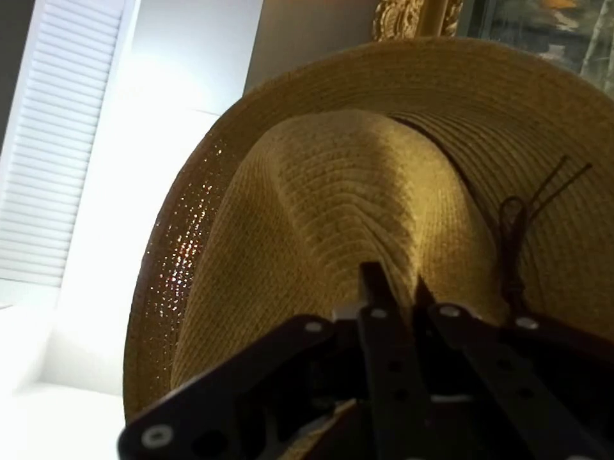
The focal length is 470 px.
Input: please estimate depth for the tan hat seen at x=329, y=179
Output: about 16.7 centimeters
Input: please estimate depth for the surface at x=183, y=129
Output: about 216.9 centimeters
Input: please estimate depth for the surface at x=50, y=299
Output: about 165.5 centimeters
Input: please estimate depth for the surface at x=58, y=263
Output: about 166.7 centimeters
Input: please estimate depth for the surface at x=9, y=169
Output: about 161.0 centimeters
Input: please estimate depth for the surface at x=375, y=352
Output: about 10.2 centimeters
